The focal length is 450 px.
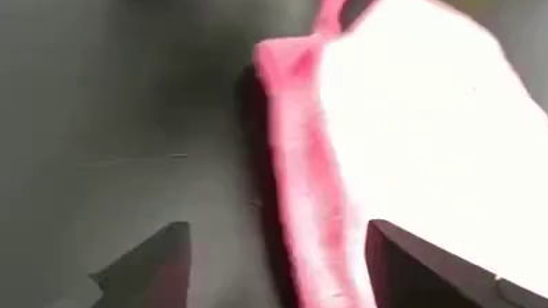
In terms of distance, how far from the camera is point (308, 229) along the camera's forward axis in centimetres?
14.7

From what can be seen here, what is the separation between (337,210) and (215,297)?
48 mm

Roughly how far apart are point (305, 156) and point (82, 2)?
106 millimetres

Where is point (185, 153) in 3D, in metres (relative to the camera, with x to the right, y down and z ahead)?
(-0.032, 0.000, 0.160)

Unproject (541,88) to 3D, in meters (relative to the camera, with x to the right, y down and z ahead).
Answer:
(0.153, -0.038, 0.273)

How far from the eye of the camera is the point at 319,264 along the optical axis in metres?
0.142

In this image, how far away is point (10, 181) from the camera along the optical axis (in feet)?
0.429

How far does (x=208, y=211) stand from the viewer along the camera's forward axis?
153 mm

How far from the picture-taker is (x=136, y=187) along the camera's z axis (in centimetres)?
14.6

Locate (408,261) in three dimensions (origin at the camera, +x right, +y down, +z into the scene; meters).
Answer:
(0.025, 0.020, 0.086)

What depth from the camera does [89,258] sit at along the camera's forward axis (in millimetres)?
130

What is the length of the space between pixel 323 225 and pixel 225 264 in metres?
0.034

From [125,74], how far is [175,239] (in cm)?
9.5

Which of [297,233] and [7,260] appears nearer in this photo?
[7,260]

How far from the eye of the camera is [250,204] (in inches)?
6.33

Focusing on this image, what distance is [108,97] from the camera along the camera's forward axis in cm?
15.7

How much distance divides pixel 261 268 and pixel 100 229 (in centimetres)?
5.4

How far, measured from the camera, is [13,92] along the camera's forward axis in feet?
0.472

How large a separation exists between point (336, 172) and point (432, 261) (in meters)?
0.069

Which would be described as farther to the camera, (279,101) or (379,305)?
(279,101)

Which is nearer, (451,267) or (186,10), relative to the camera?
(451,267)

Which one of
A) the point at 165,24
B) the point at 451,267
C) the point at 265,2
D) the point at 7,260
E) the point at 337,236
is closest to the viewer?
the point at 451,267

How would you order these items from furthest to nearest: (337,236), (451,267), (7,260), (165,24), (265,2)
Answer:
(265,2), (165,24), (337,236), (7,260), (451,267)
